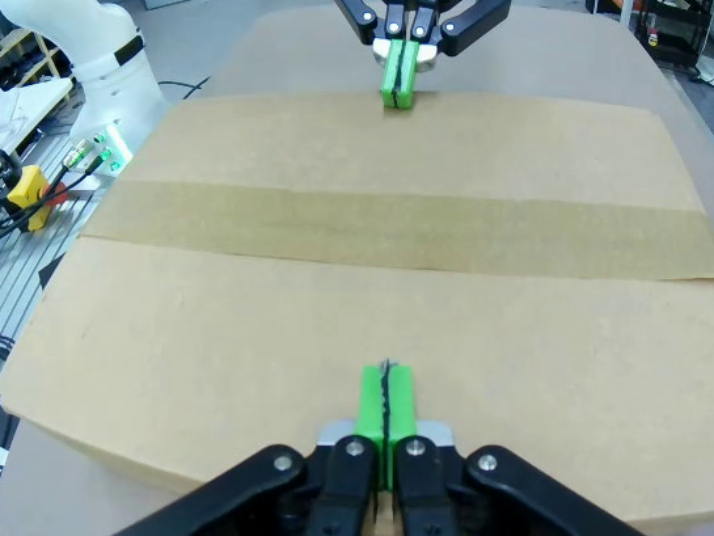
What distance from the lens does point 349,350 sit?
0.181m

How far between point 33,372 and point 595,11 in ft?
11.322

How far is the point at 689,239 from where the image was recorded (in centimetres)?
19.6

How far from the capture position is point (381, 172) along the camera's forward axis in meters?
0.245

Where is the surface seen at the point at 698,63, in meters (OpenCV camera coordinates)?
(2.022, -1.204, 2.042)

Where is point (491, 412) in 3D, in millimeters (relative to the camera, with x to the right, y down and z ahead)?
(48, 52, 158)

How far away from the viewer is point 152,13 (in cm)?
334.4

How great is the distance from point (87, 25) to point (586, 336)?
647 millimetres

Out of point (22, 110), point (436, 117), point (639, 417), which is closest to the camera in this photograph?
point (639, 417)

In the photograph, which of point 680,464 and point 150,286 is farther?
point 150,286

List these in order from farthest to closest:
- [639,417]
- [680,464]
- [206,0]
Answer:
[206,0] > [639,417] > [680,464]

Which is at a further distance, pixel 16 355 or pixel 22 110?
pixel 22 110

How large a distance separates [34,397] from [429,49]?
0.942 feet

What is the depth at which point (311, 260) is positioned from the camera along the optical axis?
0.211 metres

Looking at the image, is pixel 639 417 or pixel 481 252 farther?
pixel 481 252

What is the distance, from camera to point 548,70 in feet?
1.598

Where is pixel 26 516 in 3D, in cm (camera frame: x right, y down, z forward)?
(-22.8, 17.2, 23.1)

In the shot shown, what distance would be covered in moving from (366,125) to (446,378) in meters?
0.167

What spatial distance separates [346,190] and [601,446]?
0.169 meters

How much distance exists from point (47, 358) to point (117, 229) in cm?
8.3

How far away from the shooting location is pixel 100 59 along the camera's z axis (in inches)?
21.08

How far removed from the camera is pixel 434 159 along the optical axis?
24.8 centimetres

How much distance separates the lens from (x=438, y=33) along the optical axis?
0.858 ft
